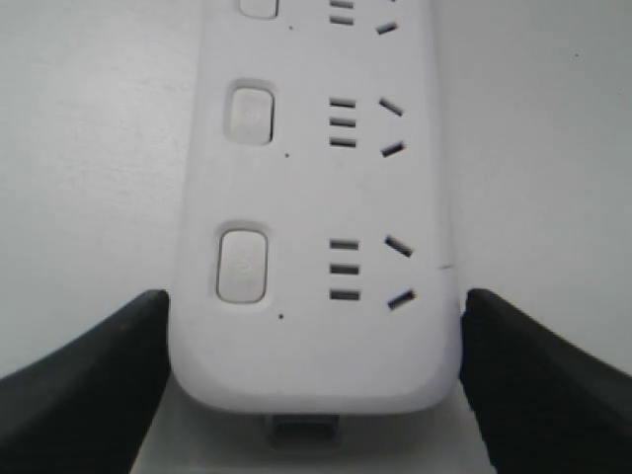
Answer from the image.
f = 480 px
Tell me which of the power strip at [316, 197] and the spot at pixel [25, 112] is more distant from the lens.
the spot at pixel [25, 112]
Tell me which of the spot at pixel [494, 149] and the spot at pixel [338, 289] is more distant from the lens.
the spot at pixel [494, 149]
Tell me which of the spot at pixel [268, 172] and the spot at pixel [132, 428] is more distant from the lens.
the spot at pixel [268, 172]
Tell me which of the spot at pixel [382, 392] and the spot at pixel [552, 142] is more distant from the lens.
the spot at pixel [552, 142]
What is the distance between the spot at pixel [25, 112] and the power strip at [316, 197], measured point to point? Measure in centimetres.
9.6 cm
